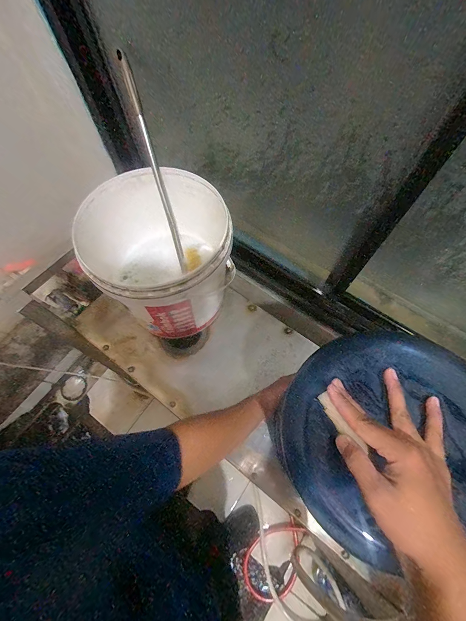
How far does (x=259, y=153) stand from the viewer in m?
0.522

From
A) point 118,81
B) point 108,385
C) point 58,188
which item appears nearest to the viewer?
point 118,81

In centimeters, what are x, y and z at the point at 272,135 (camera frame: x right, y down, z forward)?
(6.7, -29.4, 47.5)

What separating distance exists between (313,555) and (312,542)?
4.0cm

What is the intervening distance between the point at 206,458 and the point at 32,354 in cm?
99.9

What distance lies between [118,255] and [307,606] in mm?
1395

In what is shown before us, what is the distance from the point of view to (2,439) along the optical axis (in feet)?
3.989

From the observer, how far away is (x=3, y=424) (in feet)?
3.971

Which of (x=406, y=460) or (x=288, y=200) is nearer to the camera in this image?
(x=406, y=460)

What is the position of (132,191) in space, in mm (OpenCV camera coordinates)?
(-226, -268, 638)

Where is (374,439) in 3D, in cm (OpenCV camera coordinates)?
(14.0, 12.8, 28.0)

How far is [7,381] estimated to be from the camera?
1089 mm

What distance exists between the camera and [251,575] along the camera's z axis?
1.076 meters

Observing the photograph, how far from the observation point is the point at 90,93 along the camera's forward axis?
2.261 feet

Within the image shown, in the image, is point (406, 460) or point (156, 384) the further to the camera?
point (156, 384)

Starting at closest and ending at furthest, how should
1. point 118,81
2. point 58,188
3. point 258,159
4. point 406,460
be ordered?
point 406,460 < point 258,159 < point 118,81 < point 58,188

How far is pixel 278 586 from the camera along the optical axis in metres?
1.071

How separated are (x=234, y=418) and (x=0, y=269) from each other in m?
0.809

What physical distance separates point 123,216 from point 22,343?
751mm

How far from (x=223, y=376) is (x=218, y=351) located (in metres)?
0.066

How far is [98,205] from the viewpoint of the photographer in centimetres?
59.7

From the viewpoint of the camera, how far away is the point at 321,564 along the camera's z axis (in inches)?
42.45

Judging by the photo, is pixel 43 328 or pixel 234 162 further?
pixel 43 328
